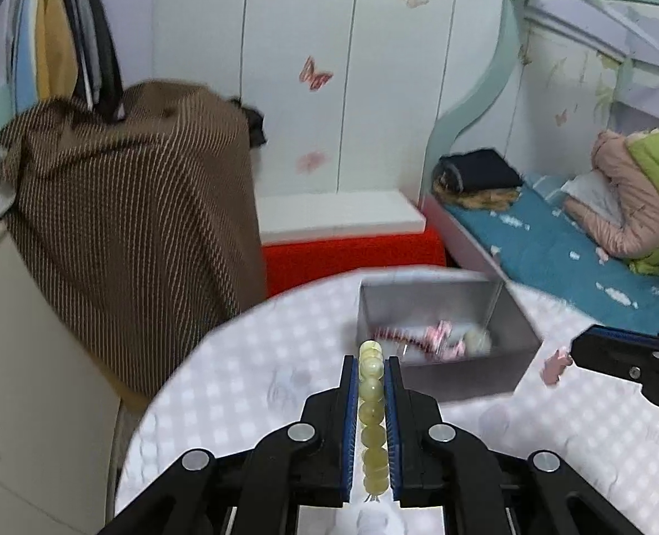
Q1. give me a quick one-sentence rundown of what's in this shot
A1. A black gripper holds a strand of pale yellow-green beads over a table with a white checked cover and an open grey box, with a draped brown cloth and a bed in the background.

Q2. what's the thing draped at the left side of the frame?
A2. It's a brown striped cloth or garment.

Q3. By how much does the camera's distance to the point at (310, 358) exceed its distance to the open grey box located at (481, 373)? No need to be exact. Don't use digits.
A3. Three inches.

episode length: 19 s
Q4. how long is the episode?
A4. 19 s

